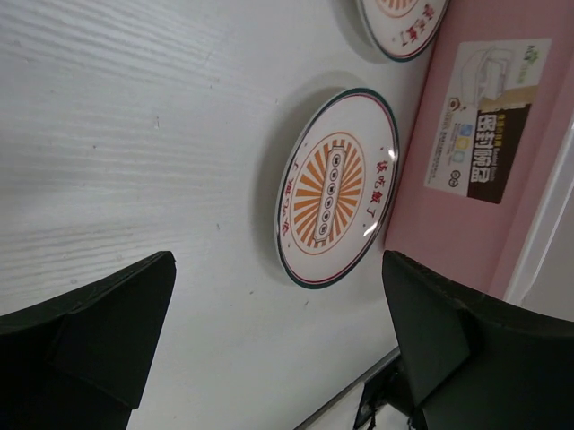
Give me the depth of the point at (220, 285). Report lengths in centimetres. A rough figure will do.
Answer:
Estimated at 25 cm.
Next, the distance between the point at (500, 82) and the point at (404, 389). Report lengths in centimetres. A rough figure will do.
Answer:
50 cm or so.
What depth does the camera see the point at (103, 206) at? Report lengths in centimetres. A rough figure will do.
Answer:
About 17 cm.
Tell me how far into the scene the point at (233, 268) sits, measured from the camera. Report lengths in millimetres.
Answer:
257 mm, roughly.
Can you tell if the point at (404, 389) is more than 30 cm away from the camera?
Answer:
Yep.
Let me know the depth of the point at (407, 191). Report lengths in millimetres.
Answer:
It's roughly 405 mm from the lens.
